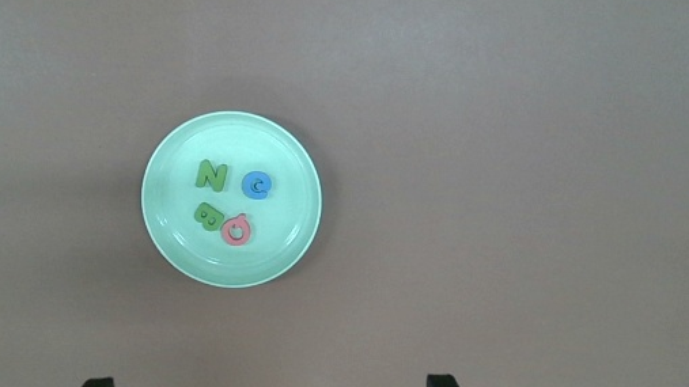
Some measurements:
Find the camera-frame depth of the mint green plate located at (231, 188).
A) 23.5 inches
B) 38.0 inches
A
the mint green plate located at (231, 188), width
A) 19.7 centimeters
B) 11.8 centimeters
A
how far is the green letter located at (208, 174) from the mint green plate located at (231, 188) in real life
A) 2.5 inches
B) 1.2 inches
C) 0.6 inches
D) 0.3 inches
B
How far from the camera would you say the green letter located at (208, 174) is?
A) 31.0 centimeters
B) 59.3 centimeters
B
